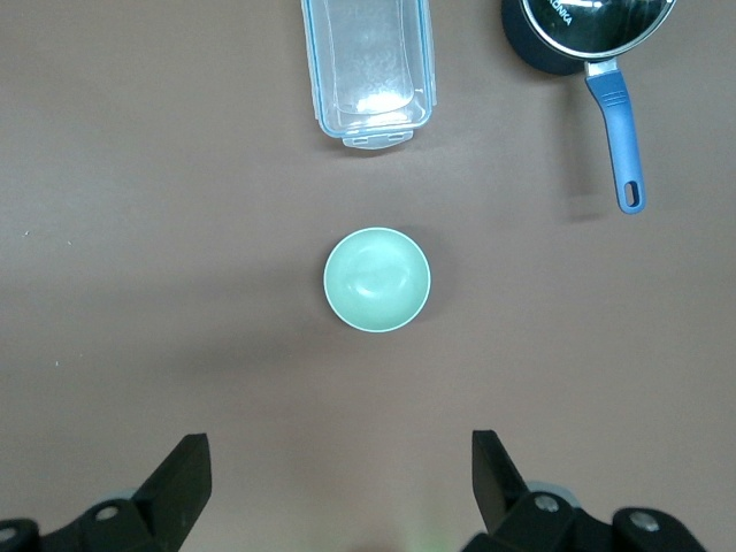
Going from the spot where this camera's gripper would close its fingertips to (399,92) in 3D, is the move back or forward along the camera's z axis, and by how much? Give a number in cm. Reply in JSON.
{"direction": "forward", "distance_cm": 36.5}

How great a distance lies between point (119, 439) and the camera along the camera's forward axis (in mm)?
651

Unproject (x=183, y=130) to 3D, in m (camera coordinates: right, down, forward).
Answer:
(-0.244, -0.192, 0.577)

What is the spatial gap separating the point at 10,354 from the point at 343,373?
18.99 inches

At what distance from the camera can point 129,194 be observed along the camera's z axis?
0.593m

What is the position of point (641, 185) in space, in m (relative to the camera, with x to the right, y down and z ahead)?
(0.298, -0.101, 0.486)

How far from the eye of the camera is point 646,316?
60.7 centimetres

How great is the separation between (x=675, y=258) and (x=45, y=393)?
908mm

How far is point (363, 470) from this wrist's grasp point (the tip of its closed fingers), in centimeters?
53.7

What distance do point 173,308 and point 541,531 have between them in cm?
61.2

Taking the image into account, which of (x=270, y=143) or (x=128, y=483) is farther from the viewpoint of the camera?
(x=128, y=483)

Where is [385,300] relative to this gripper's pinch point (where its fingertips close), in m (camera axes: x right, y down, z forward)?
(0.031, -0.029, 0.438)

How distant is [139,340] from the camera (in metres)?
0.630

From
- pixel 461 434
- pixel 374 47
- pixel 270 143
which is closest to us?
pixel 374 47

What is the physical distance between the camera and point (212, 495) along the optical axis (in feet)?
2.165

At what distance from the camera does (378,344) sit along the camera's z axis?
2.037 ft

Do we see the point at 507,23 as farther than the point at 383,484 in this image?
No

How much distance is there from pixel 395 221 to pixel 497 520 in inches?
19.61

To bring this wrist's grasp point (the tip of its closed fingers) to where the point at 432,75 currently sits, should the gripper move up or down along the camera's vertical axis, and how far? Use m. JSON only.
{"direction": "up", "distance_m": 0.295}

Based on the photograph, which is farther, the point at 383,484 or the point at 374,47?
the point at 383,484

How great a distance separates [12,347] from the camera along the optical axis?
25.00 inches

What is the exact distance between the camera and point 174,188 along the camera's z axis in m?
0.590

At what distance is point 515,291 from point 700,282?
0.250 meters

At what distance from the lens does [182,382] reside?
63.5 centimetres

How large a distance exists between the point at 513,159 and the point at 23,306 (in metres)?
0.706

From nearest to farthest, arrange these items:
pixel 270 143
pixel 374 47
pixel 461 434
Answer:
1. pixel 374 47
2. pixel 270 143
3. pixel 461 434

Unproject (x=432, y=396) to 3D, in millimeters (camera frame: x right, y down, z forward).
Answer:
(88, 168, 630)
